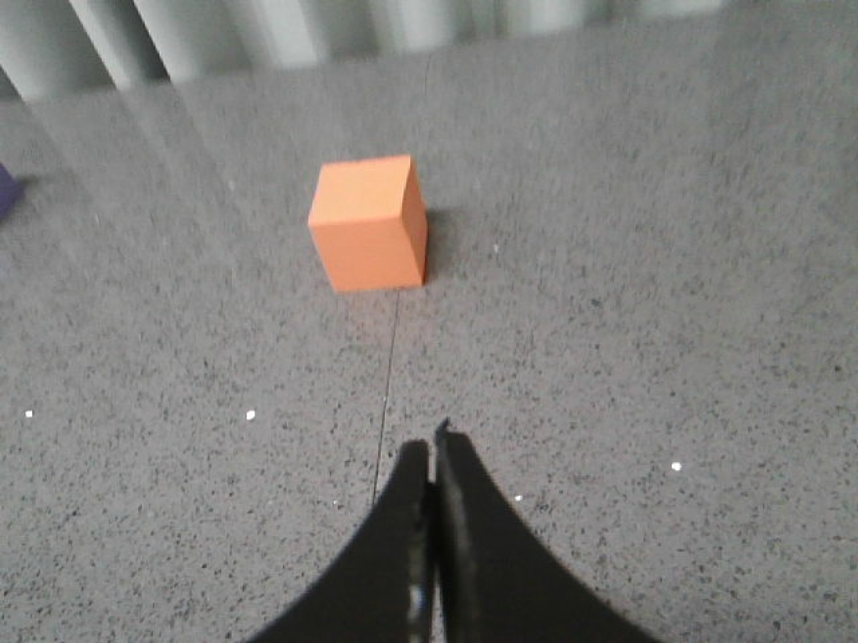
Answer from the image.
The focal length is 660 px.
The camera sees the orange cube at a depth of 39.2 cm.
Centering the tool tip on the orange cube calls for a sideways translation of 3.8 cm left.
